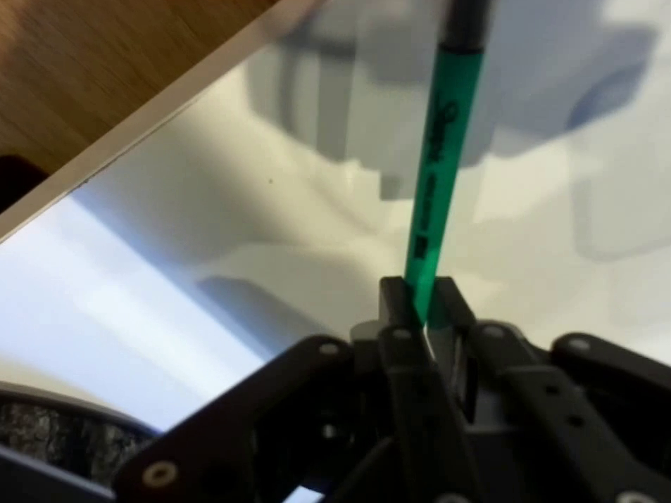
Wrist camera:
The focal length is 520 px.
The distance of the spot at (493,175) from the green pen @ (443,153) is about 9.6cm.
Between the spot at (299,259) and the green pen @ (443,153), the more distant from the lens is the spot at (299,259).
The picture puts the spot at (451,473) at a depth of 7.4cm.
Relative to the camera, the spot at (424,100) sits at a depth of 18.1cm.
The spot at (217,309) and the spot at (606,158) differ in depth, and the closer of them is the spot at (606,158).
Relative to the camera, the spot at (479,264) sits at a depth of 24.6cm.
